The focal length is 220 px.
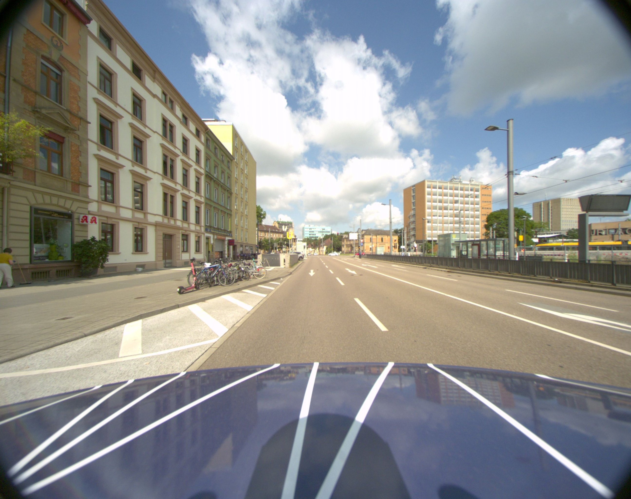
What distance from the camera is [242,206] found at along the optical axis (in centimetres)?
4202

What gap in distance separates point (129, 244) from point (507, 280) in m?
24.3

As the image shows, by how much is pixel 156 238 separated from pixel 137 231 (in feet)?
6.87

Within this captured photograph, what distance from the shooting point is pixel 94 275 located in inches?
500

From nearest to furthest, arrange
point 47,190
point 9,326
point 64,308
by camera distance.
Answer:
point 9,326 < point 64,308 < point 47,190

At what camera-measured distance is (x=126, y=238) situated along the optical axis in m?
15.9

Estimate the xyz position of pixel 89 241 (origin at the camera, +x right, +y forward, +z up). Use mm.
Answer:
(-12767, 12470, 594)

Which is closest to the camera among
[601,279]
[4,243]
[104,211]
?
[601,279]

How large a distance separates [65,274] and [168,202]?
1005cm

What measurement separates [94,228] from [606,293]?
24.7 metres

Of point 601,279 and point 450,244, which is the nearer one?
point 601,279

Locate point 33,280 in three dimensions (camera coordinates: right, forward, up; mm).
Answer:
(-13651, 10691, -1390)

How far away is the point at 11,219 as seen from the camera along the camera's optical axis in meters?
9.75

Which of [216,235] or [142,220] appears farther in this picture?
[216,235]

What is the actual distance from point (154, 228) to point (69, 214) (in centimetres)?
666

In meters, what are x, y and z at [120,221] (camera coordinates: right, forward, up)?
(-13.60, 15.37, 2.11)

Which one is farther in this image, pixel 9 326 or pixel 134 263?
pixel 134 263

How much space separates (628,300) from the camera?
7.19 meters

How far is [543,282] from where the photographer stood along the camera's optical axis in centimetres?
1047

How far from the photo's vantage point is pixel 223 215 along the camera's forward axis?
3321 centimetres

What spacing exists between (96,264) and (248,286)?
9.73m

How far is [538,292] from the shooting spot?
8618 mm

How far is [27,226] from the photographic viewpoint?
10274mm
